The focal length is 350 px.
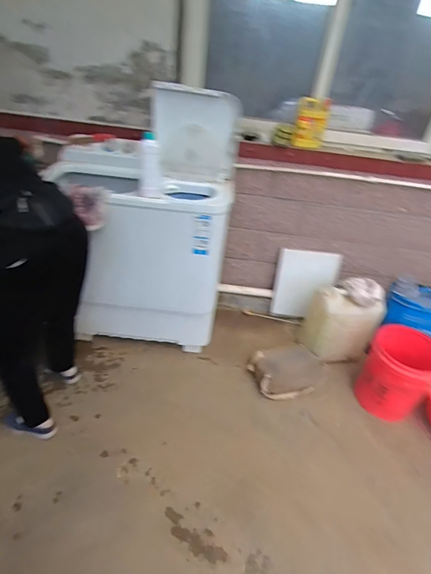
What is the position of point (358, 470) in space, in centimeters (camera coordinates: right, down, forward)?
(63.6, 81.8, 156.8)

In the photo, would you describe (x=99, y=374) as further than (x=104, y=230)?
Yes

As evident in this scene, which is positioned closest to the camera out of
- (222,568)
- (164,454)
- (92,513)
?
(222,568)

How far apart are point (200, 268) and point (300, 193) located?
748mm

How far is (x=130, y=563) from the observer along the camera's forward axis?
3.884ft

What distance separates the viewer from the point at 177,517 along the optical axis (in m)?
1.28

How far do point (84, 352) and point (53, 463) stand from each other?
585 mm

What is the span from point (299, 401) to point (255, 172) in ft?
3.99

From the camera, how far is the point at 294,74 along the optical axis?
79.89 inches

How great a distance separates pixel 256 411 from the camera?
5.587 feet

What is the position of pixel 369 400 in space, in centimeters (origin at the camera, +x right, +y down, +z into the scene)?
(72.2, 53.1, 165.1)

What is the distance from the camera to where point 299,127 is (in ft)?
5.89

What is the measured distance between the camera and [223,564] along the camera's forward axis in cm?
117.5

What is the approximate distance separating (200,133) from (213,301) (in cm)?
84.4

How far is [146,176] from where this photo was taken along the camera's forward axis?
146.9 centimetres

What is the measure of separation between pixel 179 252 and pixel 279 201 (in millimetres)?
691

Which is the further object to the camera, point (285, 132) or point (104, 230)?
point (285, 132)

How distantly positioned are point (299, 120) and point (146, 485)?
1797 mm

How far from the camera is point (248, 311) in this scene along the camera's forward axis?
229.6 cm

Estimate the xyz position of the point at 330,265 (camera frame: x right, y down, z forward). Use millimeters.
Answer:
(712, -133, 2182)

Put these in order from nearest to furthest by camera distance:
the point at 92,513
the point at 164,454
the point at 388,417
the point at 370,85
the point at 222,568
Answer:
the point at 222,568 → the point at 92,513 → the point at 164,454 → the point at 388,417 → the point at 370,85

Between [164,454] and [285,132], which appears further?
[285,132]

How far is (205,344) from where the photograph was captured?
1.96 meters
